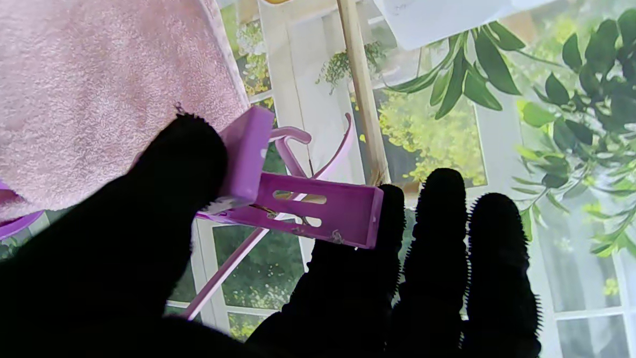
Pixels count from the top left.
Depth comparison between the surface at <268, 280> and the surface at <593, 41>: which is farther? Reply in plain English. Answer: Of the two, the surface at <268, 280> and the surface at <593, 41>, the farther is the surface at <268, 280>.
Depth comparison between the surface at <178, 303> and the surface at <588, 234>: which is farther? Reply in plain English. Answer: Of the two, the surface at <178, 303> and the surface at <588, 234>, the farther is the surface at <178, 303>.
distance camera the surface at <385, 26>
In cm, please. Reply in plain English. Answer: The surface at <385, 26> is at a depth of 42.7 cm.
